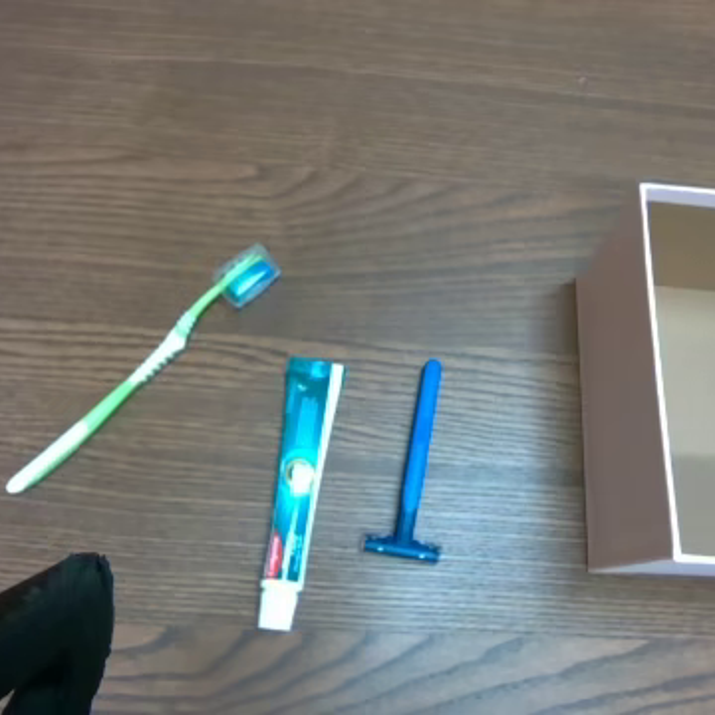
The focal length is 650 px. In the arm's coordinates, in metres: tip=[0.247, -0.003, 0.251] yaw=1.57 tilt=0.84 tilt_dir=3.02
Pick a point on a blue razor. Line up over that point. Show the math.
Blue razor: pixel (396, 545)
Going straight down, the gripper lands at: (364, 607)
Offset right in the picture ≈ 0.015 m
Offset up in the picture ≈ 0.031 m
Picture right, in the arm's axes = (cos(yaw), sin(yaw)) = (cos(1.57), sin(1.57)) = (0.001, 1.000)
Picture up, in the arm's axes = (-sin(yaw), cos(yaw)) = (-1.000, 0.001)
Move = offset right · picture right + offset up · picture up = 0.015 · (0.001, 1.000) + 0.031 · (-1.000, 0.001) = (-0.031, 0.015) m
Goal = tip + move = (0.247, -0.003) + (-0.031, 0.015) = (0.216, 0.012) m
Distance to move = √((-0.031)² + 0.015²) = 0.034 m
Lined up to begin with (within 0.02 m)? 0.034 ≥ 0.02, so no
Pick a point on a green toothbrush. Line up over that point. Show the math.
Green toothbrush: pixel (251, 271)
Going straight down, the gripper lands at: (364, 607)
Offset right in the picture ≈ -0.076 m
Offset up in the picture ≈ 0.187 m
Picture right, in the arm's axes = (cos(yaw), sin(yaw)) = (cos(1.57), sin(1.57)) = (0.001, 1.000)
Picture up, in the arm's axes = (-sin(yaw), cos(yaw)) = (-1.000, 0.001)
Move = offset right · picture right + offset up · picture up = -0.076 · (0.001, 1.000) + 0.187 · (-1.000, 0.001) = (-0.187, -0.076) m
Goal = tip + move = (0.247, -0.003) + (-0.187, -0.076) = (0.060, -0.079) m
Distance to move = √((-0.187)² + (-0.076)²) = 0.202 m
Lined up to begin with (within 0.02 m)? 0.202 ≥ 0.02, so no
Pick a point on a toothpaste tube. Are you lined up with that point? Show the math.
Toothpaste tube: pixel (316, 376)
Going straight down, the gripper lands at: (364, 607)
Offset right in the picture ≈ -0.033 m
Offset up in the picture ≈ 0.124 m
Picture right, in the arm's axes = (cos(yaw), sin(yaw)) = (cos(1.57), sin(1.57)) = (0.001, 1.000)
Picture up, in the arm's axes = (-sin(yaw), cos(yaw)) = (-1.000, 0.001)
Move = offset right · picture right + offset up · picture up = -0.033 · (0.001, 1.000) + 0.124 · (-1.000, 0.001) = (-0.124, -0.033) m
Goal = tip + move = (0.247, -0.003) + (-0.124, -0.033) = (0.123, -0.036) m
Distance to move = √((-0.124)² + (-0.033)²) = 0.128 m
Lined up (within 0.02 m)? 0.128 ≥ 0.02, so no
